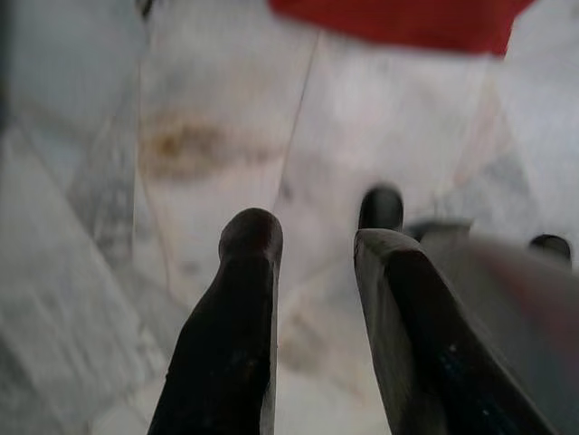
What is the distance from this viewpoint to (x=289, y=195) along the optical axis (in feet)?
1.990

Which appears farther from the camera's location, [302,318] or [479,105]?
[302,318]

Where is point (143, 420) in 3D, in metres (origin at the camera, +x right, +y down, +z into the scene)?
(-0.289, 0.397, 0.709)

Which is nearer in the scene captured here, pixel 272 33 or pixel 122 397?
pixel 272 33

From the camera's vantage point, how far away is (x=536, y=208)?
582mm

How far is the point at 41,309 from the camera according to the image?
67.8cm

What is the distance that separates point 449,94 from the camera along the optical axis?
0.564 meters

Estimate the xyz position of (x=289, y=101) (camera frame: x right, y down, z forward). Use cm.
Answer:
(-0.4, -18.3, 58.1)

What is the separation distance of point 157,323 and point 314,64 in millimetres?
522

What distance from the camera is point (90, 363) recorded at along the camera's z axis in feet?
2.276

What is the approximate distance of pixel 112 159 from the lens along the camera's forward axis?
615 mm

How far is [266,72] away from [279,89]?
3.2cm

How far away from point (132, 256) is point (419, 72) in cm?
56.4

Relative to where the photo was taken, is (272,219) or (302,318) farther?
(302,318)

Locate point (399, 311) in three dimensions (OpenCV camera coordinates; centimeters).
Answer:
(1.9, 1.7, 6.5)

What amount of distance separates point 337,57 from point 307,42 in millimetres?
53

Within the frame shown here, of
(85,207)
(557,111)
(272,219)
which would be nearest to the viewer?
(272,219)

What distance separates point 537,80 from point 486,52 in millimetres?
94

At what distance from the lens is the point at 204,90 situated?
23.12 inches

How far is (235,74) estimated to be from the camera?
1.901 feet

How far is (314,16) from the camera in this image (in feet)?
1.732

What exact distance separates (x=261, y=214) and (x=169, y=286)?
0.604m

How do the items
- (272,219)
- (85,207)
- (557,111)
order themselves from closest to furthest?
1. (272,219)
2. (557,111)
3. (85,207)
